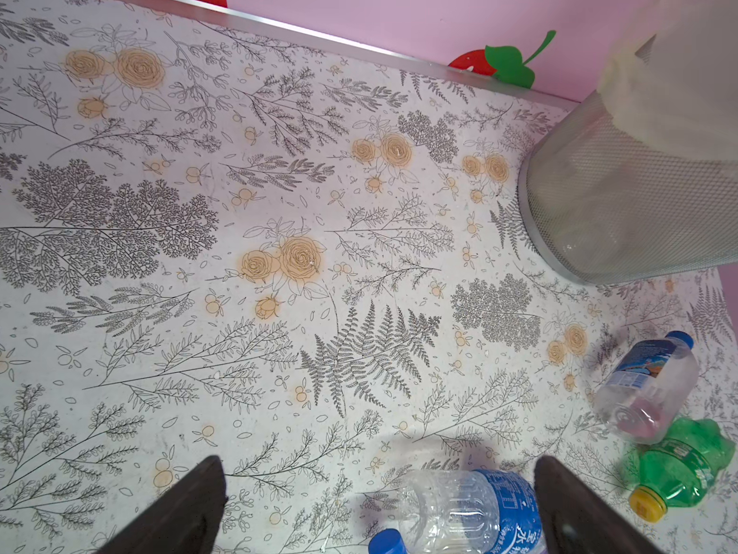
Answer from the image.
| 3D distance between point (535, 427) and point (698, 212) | 25.1 centimetres. |
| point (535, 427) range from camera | 35.3 centimetres. |
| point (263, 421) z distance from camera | 28.0 centimetres. |
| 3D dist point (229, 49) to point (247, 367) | 30.6 centimetres. |
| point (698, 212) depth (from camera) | 26.2 centimetres. |
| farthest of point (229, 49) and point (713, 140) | Point (229, 49). |
